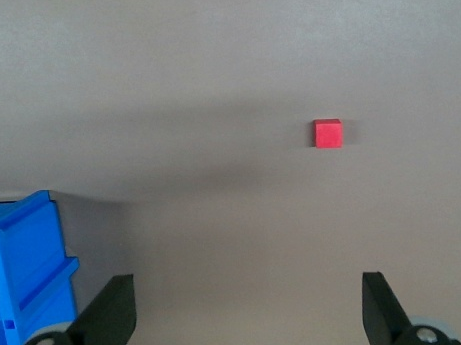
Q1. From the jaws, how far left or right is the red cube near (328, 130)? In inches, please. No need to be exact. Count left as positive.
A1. -3

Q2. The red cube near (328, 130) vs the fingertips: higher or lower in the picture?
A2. Higher.

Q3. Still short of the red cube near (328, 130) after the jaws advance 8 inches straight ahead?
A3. Yes.

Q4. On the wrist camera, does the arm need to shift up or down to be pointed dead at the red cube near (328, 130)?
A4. up

